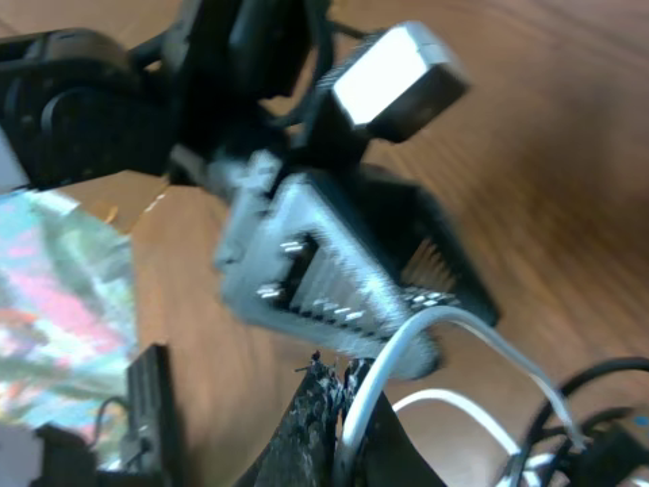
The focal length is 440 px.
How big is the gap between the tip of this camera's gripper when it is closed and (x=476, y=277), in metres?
0.142

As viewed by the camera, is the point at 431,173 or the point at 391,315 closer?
the point at 391,315

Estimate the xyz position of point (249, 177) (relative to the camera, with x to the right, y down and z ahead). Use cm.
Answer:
(-3.0, -2.7, 17.9)

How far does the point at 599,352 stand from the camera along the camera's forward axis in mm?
284

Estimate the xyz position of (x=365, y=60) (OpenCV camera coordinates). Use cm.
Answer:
(1.6, -7.3, 17.3)

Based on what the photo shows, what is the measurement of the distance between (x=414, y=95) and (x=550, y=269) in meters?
0.222

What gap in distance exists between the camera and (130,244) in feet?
2.767

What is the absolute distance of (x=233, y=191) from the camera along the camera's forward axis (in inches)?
8.65

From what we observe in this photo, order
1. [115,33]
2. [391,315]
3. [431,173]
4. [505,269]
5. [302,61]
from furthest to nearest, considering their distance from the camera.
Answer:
[115,33] > [431,173] > [505,269] > [302,61] > [391,315]

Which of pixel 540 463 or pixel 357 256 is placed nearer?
pixel 357 256

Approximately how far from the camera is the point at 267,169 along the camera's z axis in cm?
17.4

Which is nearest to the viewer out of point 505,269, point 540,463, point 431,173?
point 540,463

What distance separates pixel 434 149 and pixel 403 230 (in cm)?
25.5

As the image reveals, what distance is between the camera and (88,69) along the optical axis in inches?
7.42

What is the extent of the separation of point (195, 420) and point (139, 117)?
399mm

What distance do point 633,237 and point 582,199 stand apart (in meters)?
0.049

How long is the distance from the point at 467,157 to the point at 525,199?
82 mm

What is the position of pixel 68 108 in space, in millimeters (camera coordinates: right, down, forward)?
(-109, -57, 187)

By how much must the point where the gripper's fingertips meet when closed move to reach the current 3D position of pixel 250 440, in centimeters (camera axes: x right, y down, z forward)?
(-7.4, 16.1, 34.0)

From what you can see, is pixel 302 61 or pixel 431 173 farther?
pixel 431 173

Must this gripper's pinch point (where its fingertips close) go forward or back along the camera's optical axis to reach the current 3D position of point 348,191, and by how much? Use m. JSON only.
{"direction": "forward", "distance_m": 0.101}

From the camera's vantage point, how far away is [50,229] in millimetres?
834

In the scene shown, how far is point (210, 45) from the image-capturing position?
0.712ft

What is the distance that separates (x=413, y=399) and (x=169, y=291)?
0.446 m

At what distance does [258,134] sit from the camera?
0.759ft

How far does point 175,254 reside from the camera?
710 millimetres

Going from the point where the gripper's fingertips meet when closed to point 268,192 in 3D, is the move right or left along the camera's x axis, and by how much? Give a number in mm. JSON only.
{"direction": "left", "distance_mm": 23}
